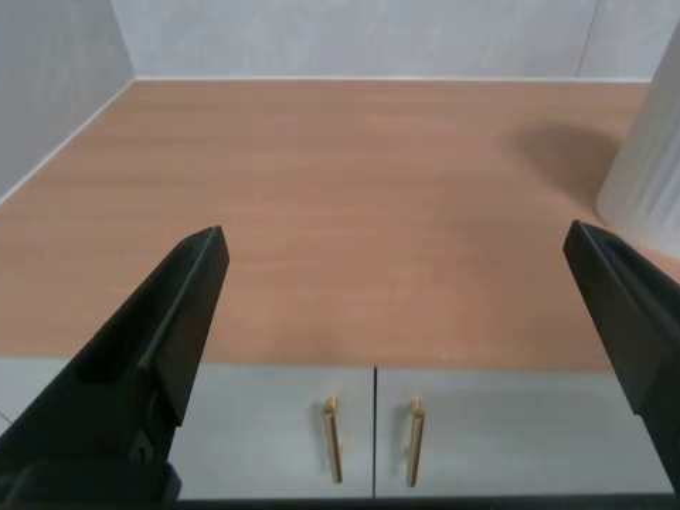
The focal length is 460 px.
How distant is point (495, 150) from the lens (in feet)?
2.013

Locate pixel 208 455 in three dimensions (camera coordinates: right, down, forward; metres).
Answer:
(-0.137, 0.211, 0.492)

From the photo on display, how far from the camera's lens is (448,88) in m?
0.782

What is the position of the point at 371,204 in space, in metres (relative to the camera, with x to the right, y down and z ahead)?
(0.037, -0.057, 0.525)

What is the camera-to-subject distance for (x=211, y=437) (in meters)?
0.460

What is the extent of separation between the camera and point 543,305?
40.2 centimetres

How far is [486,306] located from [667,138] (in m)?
0.224

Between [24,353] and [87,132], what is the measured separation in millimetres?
418

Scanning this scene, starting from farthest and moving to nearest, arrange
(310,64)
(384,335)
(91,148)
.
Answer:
(310,64), (91,148), (384,335)

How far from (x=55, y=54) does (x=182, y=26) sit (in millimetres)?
219

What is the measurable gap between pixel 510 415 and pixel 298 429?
0.197 metres

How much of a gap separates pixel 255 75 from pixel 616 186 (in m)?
0.624

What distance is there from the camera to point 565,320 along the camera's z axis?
1.270ft

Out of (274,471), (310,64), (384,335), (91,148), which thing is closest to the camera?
(384,335)

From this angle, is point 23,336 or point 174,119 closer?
point 23,336

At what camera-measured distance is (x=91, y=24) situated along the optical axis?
712mm

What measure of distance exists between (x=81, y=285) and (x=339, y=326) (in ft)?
0.791

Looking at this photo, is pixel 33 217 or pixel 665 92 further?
pixel 33 217

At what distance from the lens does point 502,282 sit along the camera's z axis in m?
0.425

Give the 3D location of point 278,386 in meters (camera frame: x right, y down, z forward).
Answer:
(-0.051, 0.110, 0.390)

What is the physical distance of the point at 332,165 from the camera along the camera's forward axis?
59.5 centimetres

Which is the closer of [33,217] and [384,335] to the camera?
[384,335]

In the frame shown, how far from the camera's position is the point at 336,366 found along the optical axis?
36.7cm
